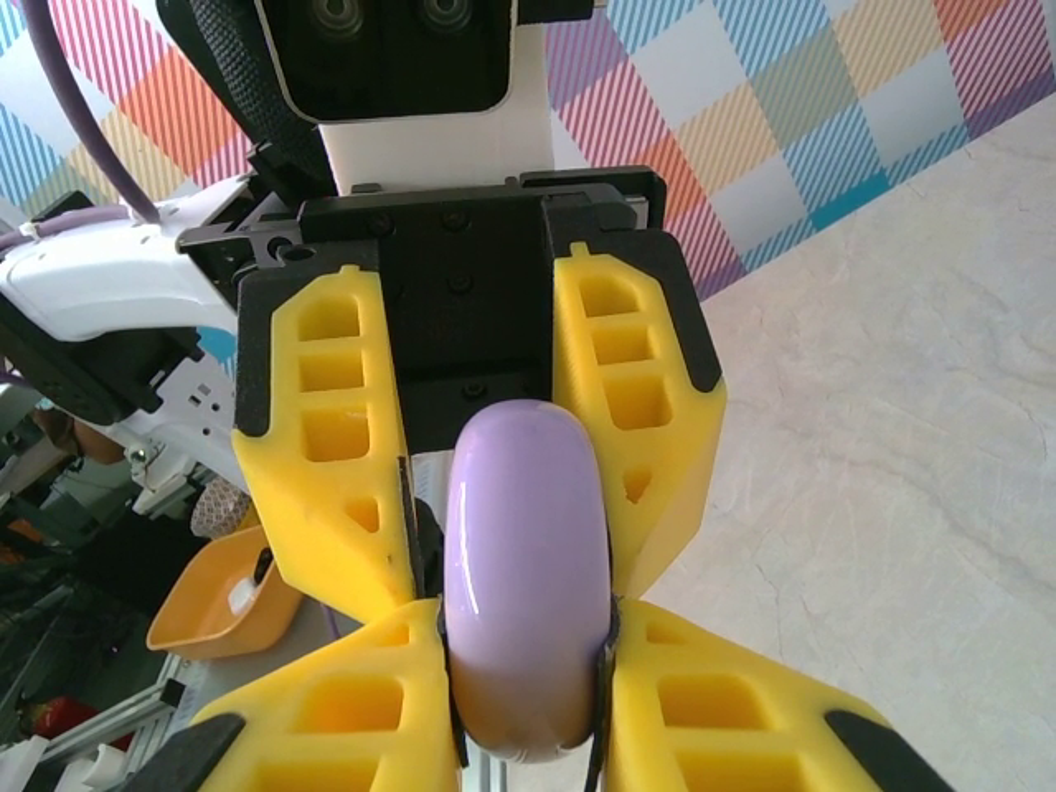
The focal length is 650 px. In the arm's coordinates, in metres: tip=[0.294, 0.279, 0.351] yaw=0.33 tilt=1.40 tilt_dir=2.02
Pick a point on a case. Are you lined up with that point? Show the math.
Case: pixel (525, 563)
Spot straight below the gripper: (530, 642)
Offset right in the picture ≈ 0.013 m
Offset up in the picture ≈ -0.005 m, ignoring height (the point only appears above the landing spot because of the viewpoint)
Picture right, in the arm's axes = (cos(yaw), sin(yaw)) = (cos(0.33), sin(0.33)) = (0.946, 0.324)
Picture up, in the arm's axes = (-sin(yaw), cos(yaw)) = (-0.324, 0.946)
Move = offset right × picture right + offset up × picture up = 0.013 × (0.946, 0.324) + (-0.005) × (-0.324, 0.946) = (0.014, -0.001) m
Goal = tip + move = (0.294, 0.279) + (0.014, -0.001) = (0.308, 0.278) m
Length of the move = √(0.014² + (-0.001)²) = 0.014 m
Lined up (within 0.02 m)? 0.014 < 0.02, so yes
